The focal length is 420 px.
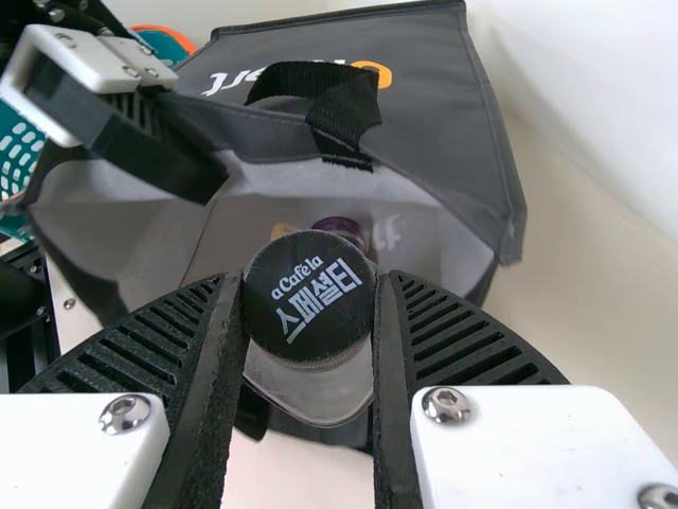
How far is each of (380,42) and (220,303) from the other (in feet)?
1.18

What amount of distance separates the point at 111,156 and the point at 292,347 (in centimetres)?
13.6

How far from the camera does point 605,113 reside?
0.39 meters

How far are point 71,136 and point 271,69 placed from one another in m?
0.13

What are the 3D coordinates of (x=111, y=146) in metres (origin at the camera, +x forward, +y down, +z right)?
(0.185, -0.048, -0.102)

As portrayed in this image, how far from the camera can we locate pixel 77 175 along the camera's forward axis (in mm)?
231

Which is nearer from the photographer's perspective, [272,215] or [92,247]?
[92,247]

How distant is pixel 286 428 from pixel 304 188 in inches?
8.17

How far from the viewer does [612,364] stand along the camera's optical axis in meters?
0.36

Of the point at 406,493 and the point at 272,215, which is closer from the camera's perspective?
the point at 406,493

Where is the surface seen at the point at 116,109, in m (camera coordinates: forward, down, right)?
(0.179, -0.062, -0.097)

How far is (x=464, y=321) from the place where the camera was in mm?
92

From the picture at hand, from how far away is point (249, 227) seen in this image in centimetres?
42.9

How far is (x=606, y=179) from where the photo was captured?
0.43 m

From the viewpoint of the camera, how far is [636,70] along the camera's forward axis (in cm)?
34.4

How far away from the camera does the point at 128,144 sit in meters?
0.18

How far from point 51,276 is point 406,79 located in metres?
0.48

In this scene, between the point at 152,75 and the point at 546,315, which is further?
the point at 546,315

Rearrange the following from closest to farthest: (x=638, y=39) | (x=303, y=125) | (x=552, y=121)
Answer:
1. (x=303, y=125)
2. (x=638, y=39)
3. (x=552, y=121)

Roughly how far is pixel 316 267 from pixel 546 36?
420 millimetres

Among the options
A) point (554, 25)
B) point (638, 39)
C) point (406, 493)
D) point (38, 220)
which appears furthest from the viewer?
point (554, 25)

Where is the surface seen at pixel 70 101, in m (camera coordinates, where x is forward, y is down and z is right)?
(0.177, -0.066, -0.116)

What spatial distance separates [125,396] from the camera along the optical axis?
0.06 m
